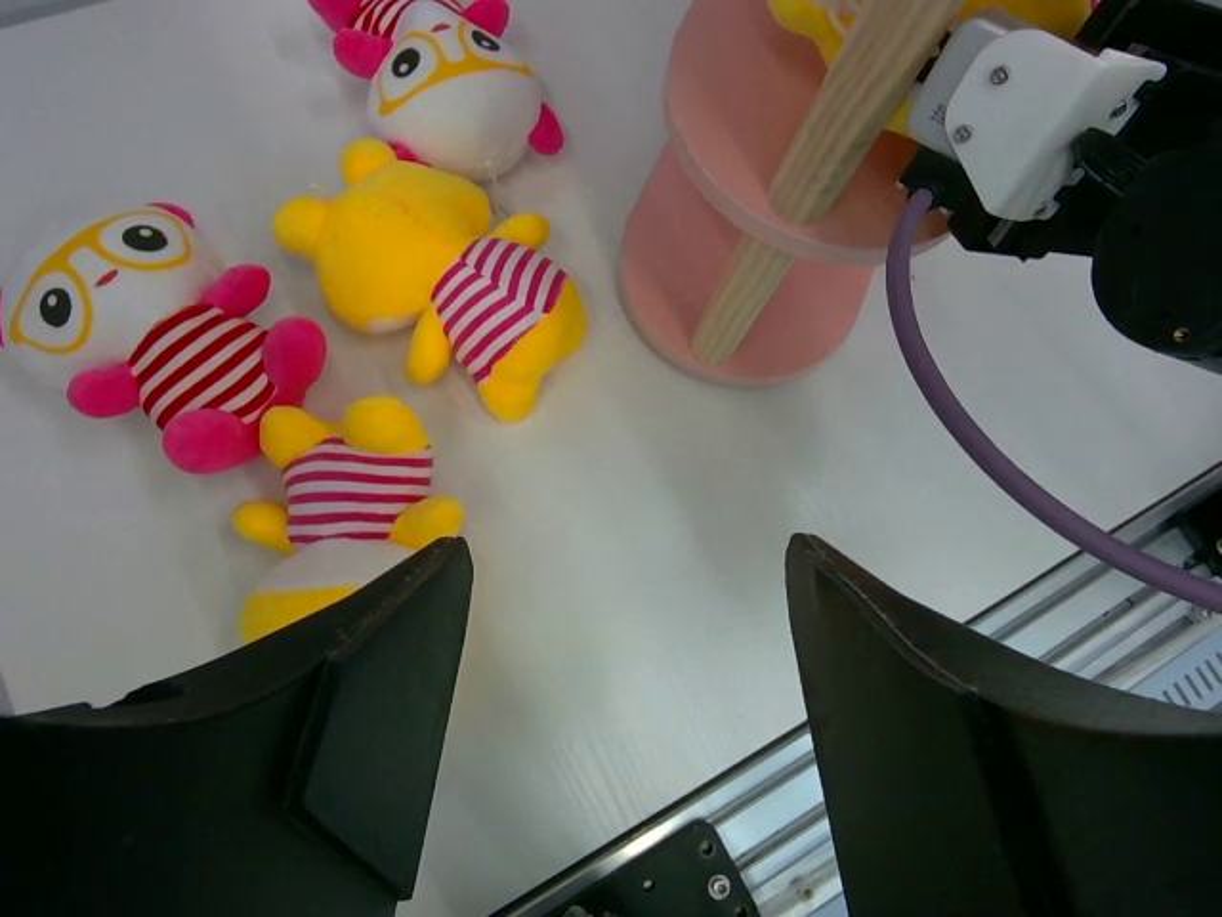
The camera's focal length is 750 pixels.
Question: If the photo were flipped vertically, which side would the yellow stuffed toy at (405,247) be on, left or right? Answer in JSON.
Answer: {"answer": "left"}

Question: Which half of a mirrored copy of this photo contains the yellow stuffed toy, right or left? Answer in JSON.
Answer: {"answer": "right"}

